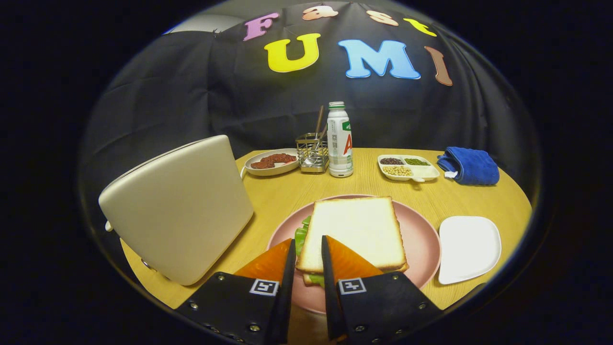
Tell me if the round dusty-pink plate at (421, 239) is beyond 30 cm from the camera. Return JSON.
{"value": false}

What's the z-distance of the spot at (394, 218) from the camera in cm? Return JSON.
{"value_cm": 16.7}

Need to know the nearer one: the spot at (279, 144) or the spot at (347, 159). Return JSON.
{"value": "spot at (347, 159)"}

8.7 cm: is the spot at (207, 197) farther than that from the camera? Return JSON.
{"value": true}

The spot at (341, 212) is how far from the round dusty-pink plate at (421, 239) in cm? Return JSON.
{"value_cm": 12.2}

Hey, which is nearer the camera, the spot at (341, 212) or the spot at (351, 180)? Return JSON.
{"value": "spot at (341, 212)"}

